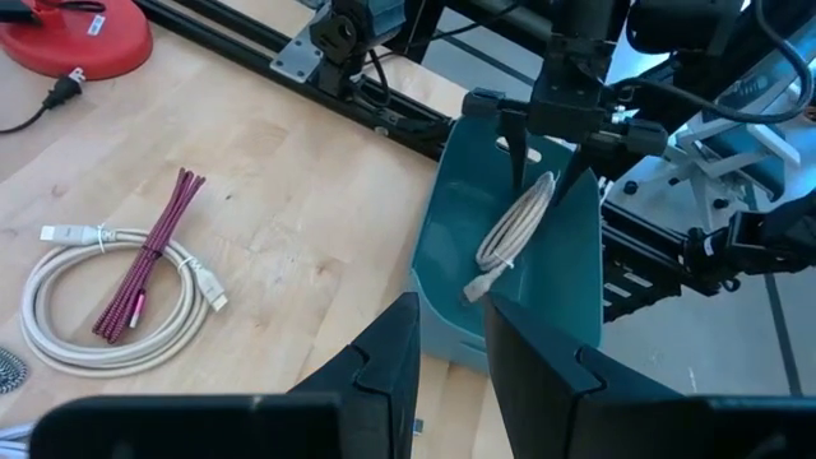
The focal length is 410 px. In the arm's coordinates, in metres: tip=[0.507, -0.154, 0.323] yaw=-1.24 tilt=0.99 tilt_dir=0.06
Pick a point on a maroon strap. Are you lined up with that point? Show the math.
Maroon strap: pixel (151, 250)
Spot straight below the gripper: (290, 444)
Gap right in the image ≈ -0.152 m
Gap up in the image ≈ 0.152 m
Image right, in the arm's axes = (cos(yaw), sin(yaw)) = (cos(-1.24), sin(-1.24)) = (0.325, -0.946)
Image up, in the arm's axes = (-sin(yaw), cos(yaw)) = (0.946, 0.325)
Move = gap right × image right + gap up × image up = -0.152 × (0.325, -0.946) + 0.152 × (0.946, 0.325) = (0.094, 0.193) m
Target = tip + move = (0.507, -0.154) + (0.094, 0.193) = (0.601, 0.039) m
Length of the move = √(0.094² + 0.193²) = 0.215 m
Lined up (within 0.02 m)? 0.215 ≥ 0.02, so no
